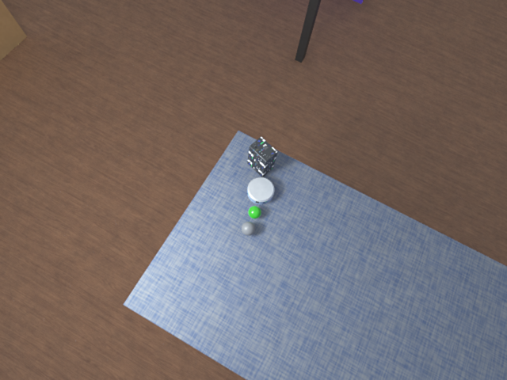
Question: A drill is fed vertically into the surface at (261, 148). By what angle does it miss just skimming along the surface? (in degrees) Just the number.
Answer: 90

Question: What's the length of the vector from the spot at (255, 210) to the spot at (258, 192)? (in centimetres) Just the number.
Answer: 6.0

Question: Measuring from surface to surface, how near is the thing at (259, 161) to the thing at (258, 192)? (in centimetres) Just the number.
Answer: 1.1

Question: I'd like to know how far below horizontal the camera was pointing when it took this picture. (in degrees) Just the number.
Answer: 68

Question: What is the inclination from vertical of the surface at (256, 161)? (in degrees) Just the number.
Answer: 0

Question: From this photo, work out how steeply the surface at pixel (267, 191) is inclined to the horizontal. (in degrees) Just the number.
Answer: 0

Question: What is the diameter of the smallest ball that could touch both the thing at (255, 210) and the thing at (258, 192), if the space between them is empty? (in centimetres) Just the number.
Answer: 1.4

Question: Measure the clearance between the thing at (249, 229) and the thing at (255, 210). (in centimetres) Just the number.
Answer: 1.5

